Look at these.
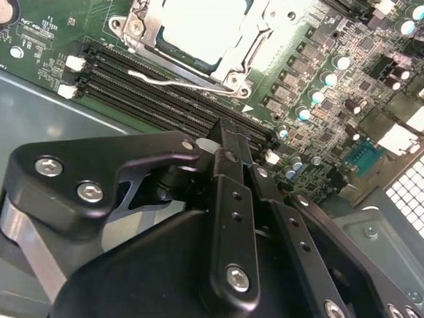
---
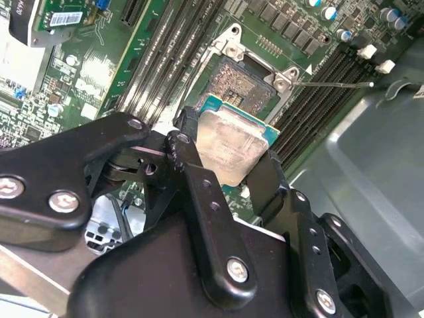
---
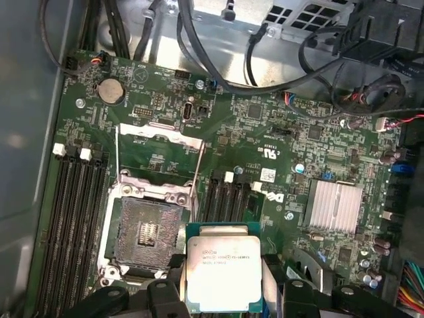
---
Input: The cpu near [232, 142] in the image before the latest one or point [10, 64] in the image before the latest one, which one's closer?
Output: The cpu near [232, 142] in the image before the latest one.
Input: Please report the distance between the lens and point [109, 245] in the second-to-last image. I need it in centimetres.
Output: ~29 cm.
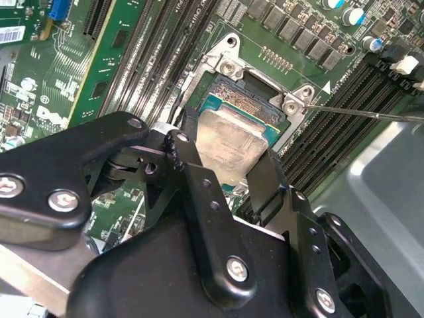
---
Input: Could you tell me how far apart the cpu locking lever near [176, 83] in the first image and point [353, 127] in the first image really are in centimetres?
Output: ~13 cm.
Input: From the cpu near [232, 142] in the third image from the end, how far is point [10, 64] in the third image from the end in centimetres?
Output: ~17 cm.
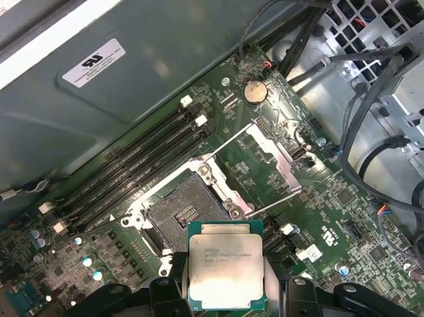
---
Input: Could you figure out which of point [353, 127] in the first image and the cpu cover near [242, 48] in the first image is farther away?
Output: Point [353, 127] in the first image.
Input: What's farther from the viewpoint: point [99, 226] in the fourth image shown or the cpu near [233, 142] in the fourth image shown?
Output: Point [99, 226] in the fourth image shown.
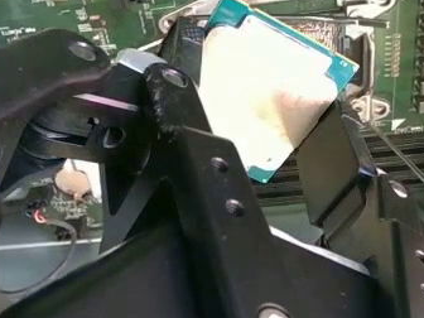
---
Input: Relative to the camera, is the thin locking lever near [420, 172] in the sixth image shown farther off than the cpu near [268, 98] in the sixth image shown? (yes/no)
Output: Yes.
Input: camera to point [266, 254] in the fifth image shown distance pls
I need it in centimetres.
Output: ~14 cm.
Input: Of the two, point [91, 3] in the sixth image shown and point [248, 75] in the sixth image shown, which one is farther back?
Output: Point [91, 3] in the sixth image shown.
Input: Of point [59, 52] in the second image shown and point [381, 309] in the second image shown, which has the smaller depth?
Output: Point [381, 309] in the second image shown.
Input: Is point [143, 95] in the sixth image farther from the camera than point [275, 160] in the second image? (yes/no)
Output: No.
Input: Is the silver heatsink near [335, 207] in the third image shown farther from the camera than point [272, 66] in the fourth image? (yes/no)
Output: Yes.
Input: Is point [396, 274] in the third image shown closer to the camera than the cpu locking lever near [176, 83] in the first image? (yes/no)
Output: No.
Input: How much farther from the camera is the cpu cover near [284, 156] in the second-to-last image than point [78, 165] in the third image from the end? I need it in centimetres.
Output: 16 cm.
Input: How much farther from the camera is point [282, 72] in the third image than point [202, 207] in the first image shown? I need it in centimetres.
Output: 15 cm.
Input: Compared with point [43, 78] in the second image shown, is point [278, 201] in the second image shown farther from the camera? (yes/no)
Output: No.
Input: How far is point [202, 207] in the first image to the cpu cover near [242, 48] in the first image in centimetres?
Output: ~12 cm.
